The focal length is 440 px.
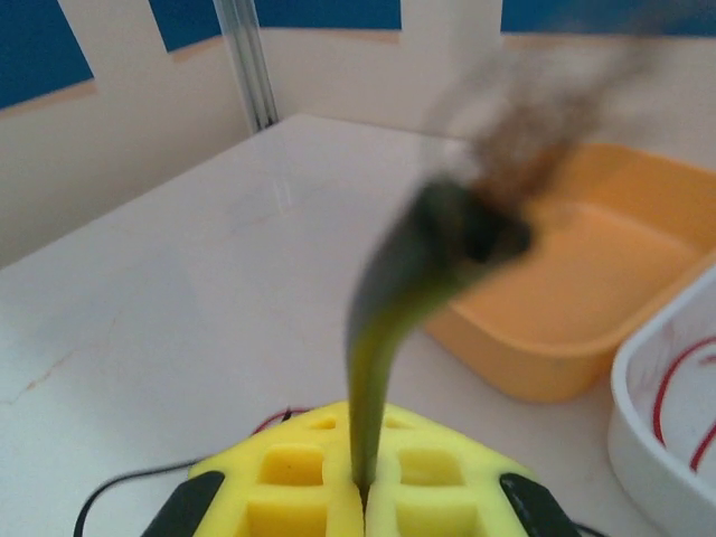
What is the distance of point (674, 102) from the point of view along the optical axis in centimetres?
41.4

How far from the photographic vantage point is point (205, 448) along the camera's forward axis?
0.892 ft

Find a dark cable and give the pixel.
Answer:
(376, 348)

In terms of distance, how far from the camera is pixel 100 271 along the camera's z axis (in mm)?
436

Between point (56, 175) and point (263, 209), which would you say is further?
point (56, 175)

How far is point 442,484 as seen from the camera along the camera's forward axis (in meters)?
0.073

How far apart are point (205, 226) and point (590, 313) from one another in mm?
379

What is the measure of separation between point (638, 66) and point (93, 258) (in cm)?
57.5

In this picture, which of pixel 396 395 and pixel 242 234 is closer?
pixel 396 395

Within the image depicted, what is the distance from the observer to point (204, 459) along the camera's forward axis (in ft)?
0.875

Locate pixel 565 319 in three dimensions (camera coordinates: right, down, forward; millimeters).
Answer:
(150, 36, 312)

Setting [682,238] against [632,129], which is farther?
[632,129]

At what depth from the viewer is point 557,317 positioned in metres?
0.315

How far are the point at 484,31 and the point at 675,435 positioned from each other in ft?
1.401

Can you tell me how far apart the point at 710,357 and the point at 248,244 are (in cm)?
37.9

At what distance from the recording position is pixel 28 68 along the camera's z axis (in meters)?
0.481

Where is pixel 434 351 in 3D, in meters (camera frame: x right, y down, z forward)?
(0.055, 0.058, 0.308)

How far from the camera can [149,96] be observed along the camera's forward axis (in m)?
0.597
